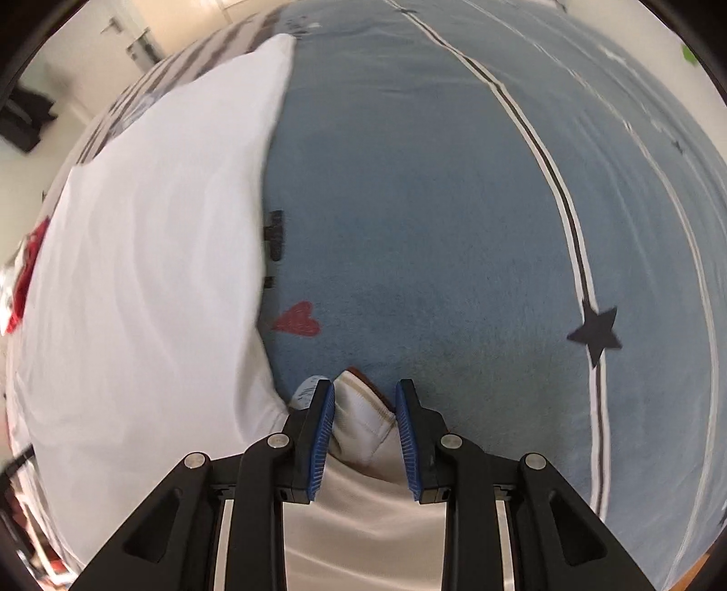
Input: Let me know the depth of the spot at (490, 135). Give it in inches.
Output: 5.7 in
Input: Give me the depth of the spot at (449, 136). Give it in inches.
Output: 5.8 in
Input: If I'm looking through this camera, how far away is the spot at (255, 533) in inches?
Output: 1.7 in
Input: How far off is the spot at (246, 534) from whoever took this picture in inches?
Output: 1.7 in
Input: Is the spot at (481, 502) less than 1 in out from the lens?
Output: No
Input: How far is it from the spot at (490, 135) over to the spot at (246, 534) in inches?
Output: 8.8 in
